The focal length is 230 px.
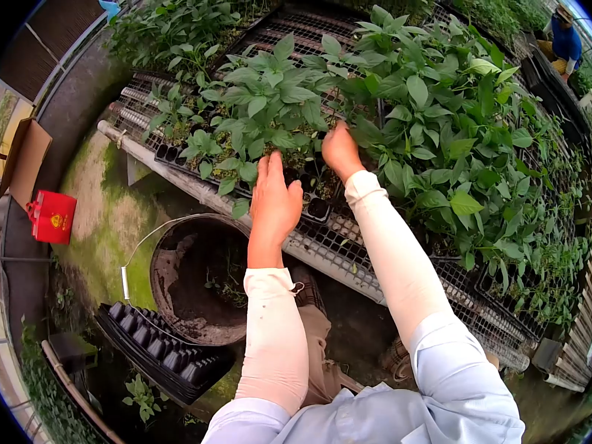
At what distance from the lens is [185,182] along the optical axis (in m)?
0.578

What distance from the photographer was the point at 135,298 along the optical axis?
84.5 centimetres

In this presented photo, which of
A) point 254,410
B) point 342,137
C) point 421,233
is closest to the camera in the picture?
point 254,410

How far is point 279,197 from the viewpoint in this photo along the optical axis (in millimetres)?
305

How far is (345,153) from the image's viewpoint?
0.362 metres

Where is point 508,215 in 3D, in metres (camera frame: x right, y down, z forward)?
(0.380, -0.015, 0.274)

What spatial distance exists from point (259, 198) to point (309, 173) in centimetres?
21.9

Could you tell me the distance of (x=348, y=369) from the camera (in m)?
0.741

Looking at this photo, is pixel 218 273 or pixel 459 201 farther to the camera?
pixel 218 273

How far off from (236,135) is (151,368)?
46.1 centimetres

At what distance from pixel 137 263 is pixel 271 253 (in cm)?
93.6

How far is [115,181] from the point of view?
950 mm

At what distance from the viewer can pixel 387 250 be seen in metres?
0.301

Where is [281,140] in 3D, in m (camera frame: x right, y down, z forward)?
(-0.024, -0.133, 0.355)

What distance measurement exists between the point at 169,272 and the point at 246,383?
43.7 cm

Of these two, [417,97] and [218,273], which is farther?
[218,273]

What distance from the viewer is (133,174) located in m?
0.724

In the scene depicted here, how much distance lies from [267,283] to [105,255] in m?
1.170

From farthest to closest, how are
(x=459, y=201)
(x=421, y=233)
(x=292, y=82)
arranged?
(x=421, y=233), (x=292, y=82), (x=459, y=201)

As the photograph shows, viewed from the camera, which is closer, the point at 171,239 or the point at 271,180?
the point at 271,180

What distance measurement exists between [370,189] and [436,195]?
0.342 feet

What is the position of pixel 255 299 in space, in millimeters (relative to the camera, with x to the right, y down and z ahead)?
(-54, 100, 281)

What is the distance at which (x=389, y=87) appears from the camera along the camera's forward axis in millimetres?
294
